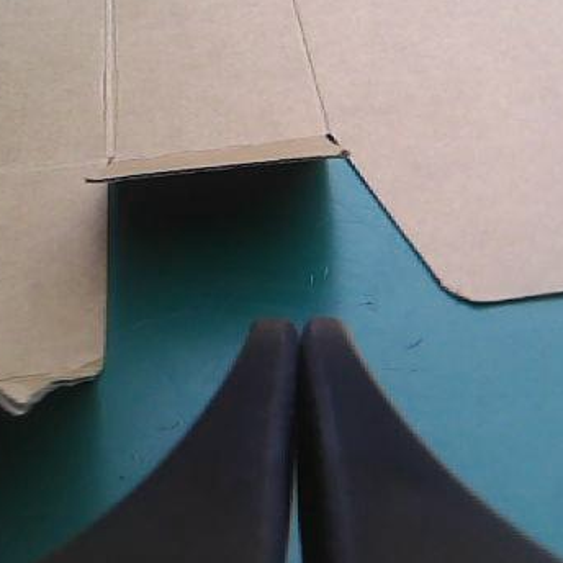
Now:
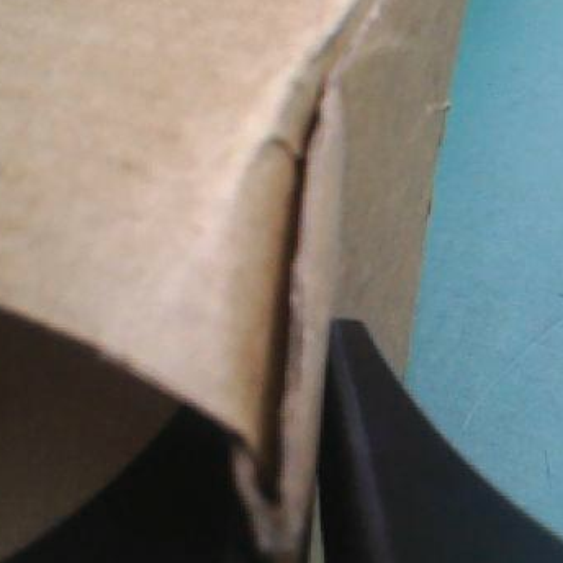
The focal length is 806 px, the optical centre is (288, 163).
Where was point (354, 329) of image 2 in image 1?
on the gripper
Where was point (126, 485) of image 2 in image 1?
on the gripper
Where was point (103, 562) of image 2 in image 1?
on the gripper
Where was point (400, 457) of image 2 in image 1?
on the gripper
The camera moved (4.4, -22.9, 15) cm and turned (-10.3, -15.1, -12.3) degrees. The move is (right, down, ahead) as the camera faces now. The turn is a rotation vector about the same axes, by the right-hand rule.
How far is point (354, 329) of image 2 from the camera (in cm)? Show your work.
Match in image 1: it moves with the camera, so can't triangulate
Estimated depth ≈ 11.3 cm
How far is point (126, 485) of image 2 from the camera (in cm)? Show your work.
Match in image 1: it moves with the camera, so can't triangulate
Estimated depth ≈ 7.6 cm
